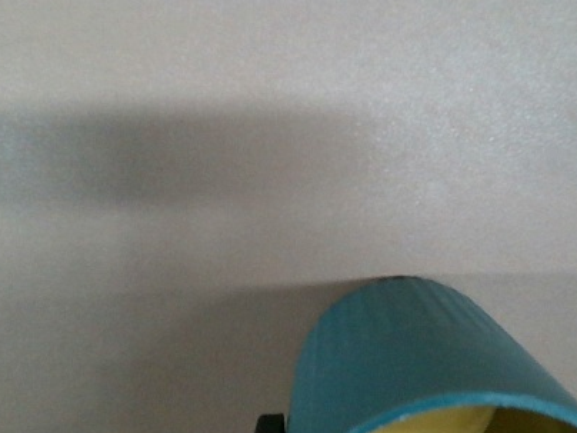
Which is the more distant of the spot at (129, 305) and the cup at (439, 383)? spot at (129, 305)
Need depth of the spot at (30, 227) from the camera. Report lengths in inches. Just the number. 7.4
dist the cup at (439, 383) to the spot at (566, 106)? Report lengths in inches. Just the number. 4.5
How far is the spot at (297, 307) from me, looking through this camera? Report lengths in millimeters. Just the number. 190
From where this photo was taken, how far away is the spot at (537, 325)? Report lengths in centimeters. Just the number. 18.7
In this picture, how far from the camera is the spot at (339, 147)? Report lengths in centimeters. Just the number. 18.1
